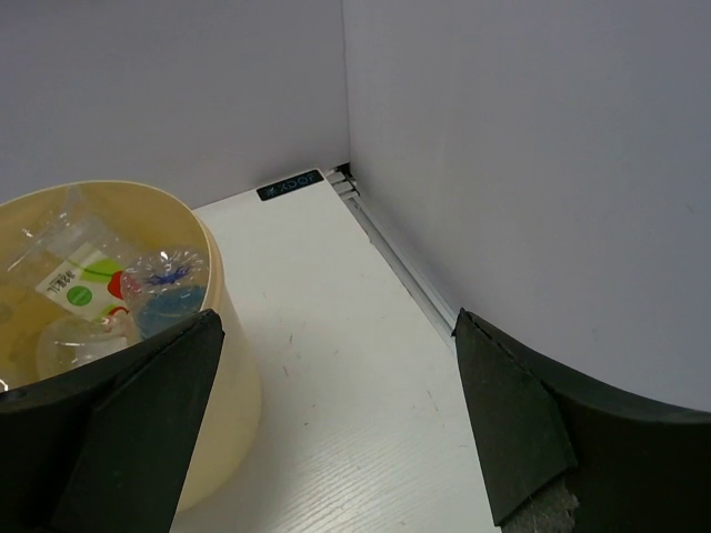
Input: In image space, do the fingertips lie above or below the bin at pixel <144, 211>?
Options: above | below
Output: below
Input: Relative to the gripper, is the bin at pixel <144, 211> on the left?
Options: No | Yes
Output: Yes
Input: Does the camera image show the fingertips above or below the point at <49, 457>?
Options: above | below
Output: above
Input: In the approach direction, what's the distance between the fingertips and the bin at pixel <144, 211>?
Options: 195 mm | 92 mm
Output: 195 mm
